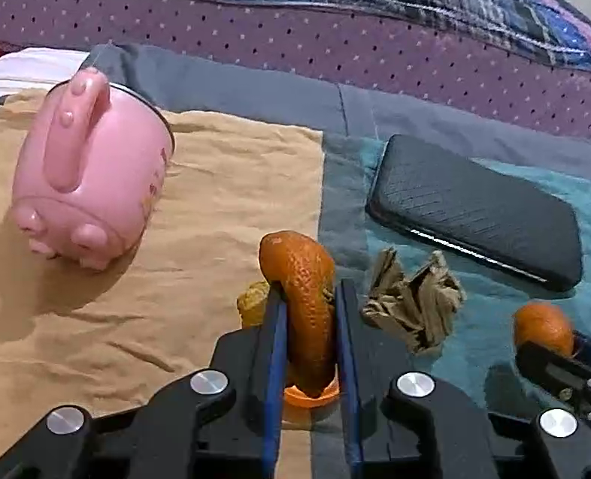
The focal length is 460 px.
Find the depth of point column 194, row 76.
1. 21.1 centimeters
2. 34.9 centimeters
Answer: 2
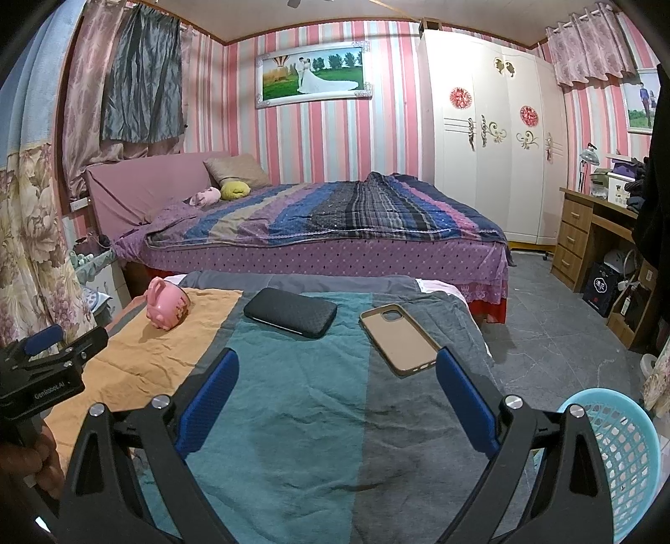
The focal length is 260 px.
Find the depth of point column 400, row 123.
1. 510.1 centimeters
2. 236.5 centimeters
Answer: 2
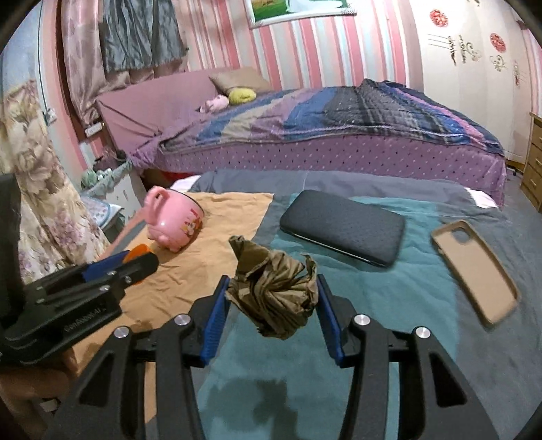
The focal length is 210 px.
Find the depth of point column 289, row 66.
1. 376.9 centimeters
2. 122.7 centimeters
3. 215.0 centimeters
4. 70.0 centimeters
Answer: 3
